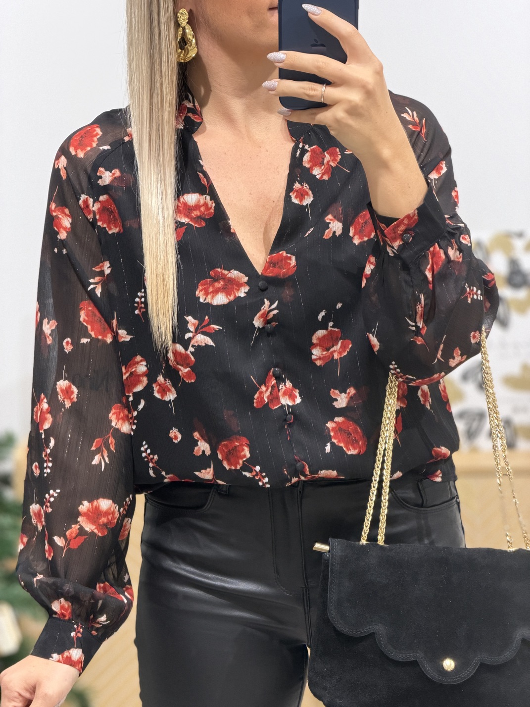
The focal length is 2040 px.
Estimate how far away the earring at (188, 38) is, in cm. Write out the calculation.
Opposite edges: (185, 8), (185, 62)
Real size ≈ 5.6 cm
Size in pixels = 62 - 8 = 54 px
Depth = focal length * real size / size in pixels = 2040 * 5.6 / 54 = 211.6 cm
